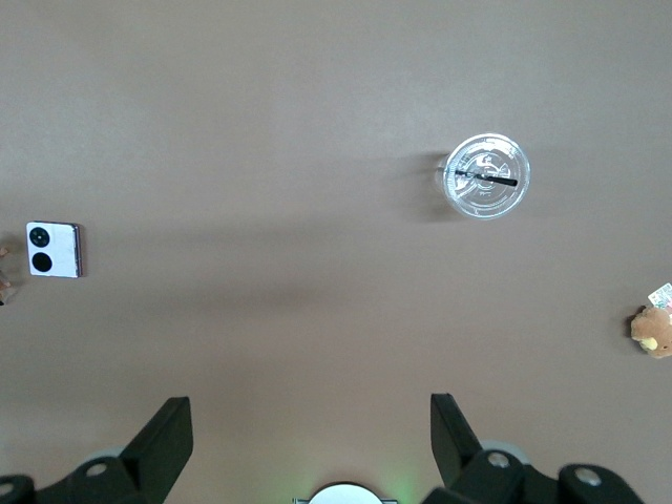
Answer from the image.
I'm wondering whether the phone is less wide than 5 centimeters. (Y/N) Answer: N
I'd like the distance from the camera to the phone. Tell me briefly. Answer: The depth is 62.3 centimeters.
